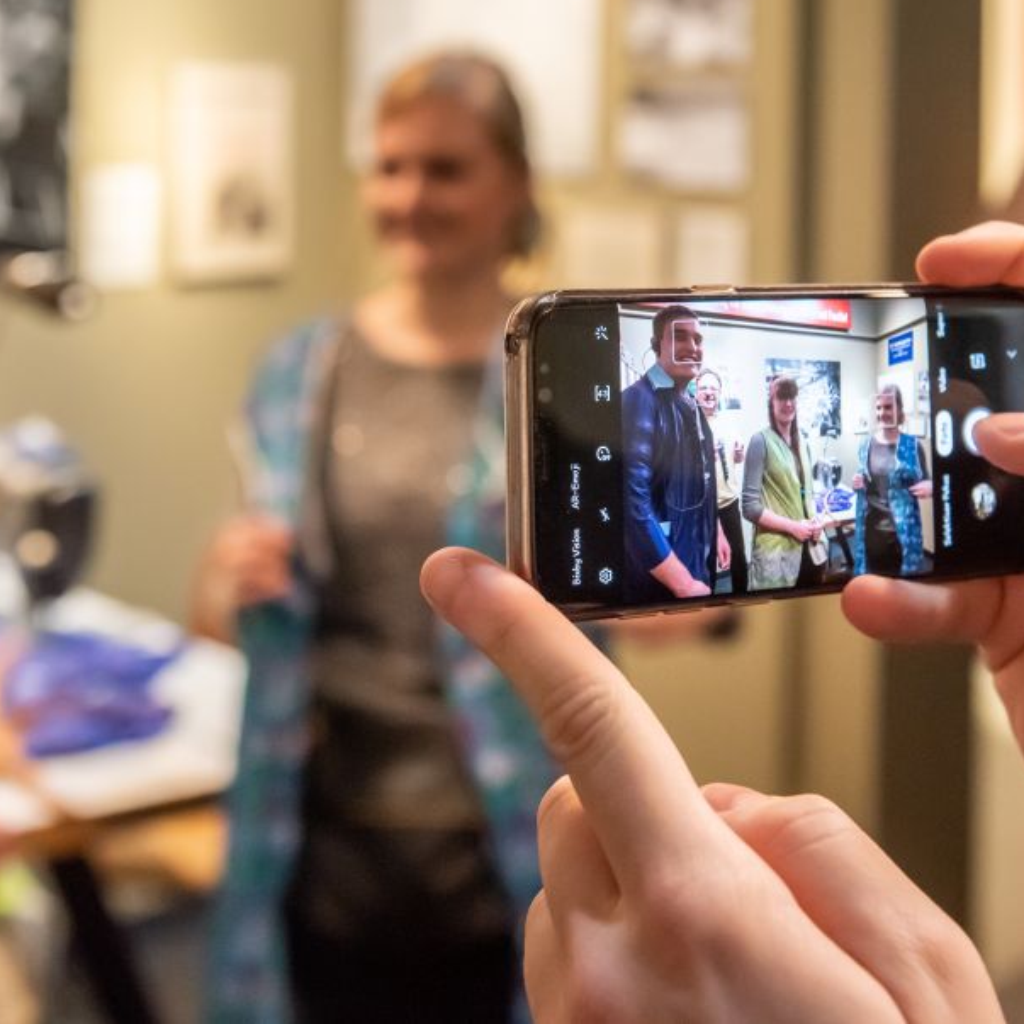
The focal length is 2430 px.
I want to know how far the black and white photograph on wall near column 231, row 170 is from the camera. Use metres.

3.12 metres.

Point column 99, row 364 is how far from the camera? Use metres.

2.98 metres or so.

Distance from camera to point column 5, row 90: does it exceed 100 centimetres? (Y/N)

Y

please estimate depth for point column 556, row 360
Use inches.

The camera is 31 inches from point column 556, row 360.

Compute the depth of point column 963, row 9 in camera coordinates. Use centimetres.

The camera is 89 centimetres from point column 963, row 9.

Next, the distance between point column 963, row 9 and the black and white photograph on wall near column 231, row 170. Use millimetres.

The distance is about 2270 millimetres.

